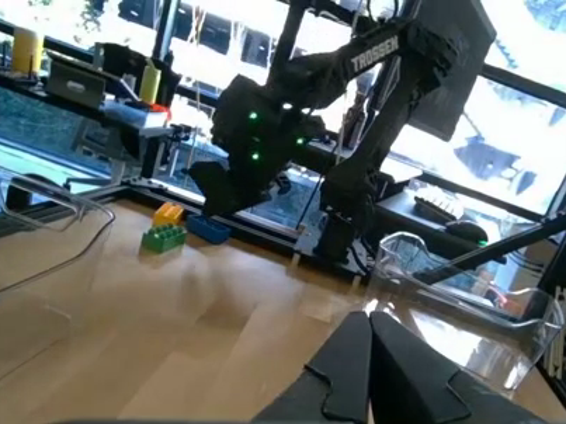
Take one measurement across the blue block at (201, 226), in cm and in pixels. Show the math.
Real size ~ 7.4 cm
Endpoints: (187, 219), (227, 239)
Size in the image = sqrt((227 - 187)**2 + (239 - 219)**2) = 45 px
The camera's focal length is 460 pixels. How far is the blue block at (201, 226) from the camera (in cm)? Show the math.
Depth = focal length * real size / size in the image = 460 * 7.4 / 45 = 75.6 cm
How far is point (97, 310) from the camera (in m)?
0.43
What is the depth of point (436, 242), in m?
1.11
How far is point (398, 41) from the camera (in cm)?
65.8
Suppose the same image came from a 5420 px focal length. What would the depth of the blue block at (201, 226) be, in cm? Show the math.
Depth = focal length * real size / size in the image = 5420 * 7.4 / 45 = 891.3 cm
